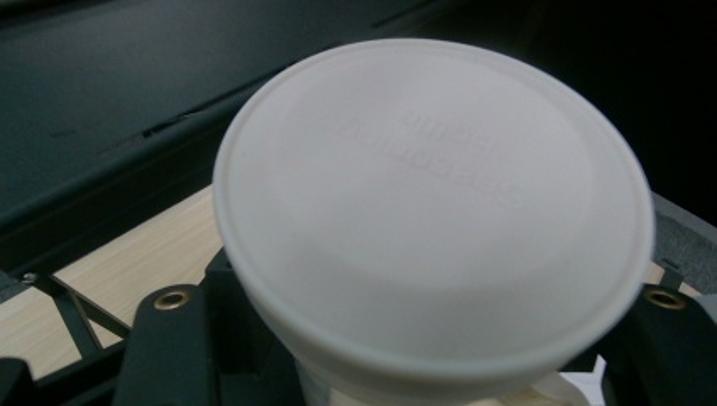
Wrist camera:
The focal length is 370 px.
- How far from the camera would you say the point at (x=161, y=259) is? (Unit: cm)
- 44.4 centimetres
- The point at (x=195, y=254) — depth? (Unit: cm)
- 45.2 centimetres
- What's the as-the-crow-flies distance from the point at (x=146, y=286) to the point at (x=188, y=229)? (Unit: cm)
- 8.5 centimetres
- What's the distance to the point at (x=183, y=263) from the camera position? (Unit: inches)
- 17.5 inches
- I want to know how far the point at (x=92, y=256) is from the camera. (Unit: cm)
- 44.0 centimetres
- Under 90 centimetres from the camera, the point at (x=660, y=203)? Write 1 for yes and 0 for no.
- 0
